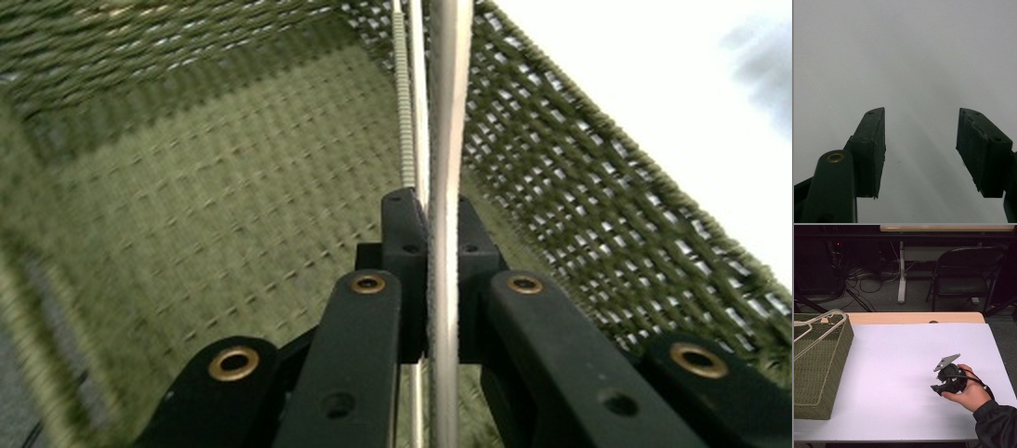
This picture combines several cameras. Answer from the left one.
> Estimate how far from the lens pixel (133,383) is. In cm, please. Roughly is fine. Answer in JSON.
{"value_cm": 19}
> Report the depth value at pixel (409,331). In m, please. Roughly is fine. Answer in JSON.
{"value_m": 0.09}
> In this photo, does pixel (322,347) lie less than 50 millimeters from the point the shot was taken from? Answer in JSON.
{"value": false}
